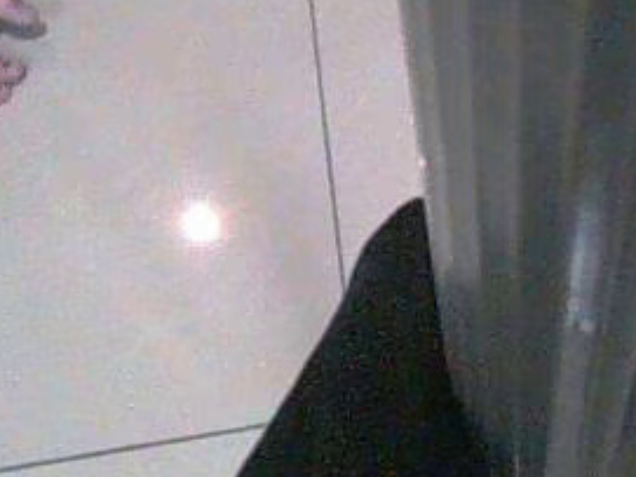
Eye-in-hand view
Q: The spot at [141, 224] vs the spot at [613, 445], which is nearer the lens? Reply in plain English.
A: Should be the spot at [613, 445].
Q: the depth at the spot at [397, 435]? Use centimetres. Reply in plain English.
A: Approximately 6.5 cm.
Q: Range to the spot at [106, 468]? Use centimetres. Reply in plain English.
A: 79.0 cm from the camera.
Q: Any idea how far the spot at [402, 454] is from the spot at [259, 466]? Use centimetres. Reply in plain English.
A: I get 1.0 cm.
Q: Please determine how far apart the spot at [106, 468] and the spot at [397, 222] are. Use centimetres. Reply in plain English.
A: Roughly 74.7 cm.
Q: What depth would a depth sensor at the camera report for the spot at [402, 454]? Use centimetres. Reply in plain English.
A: 6.4 cm from the camera.
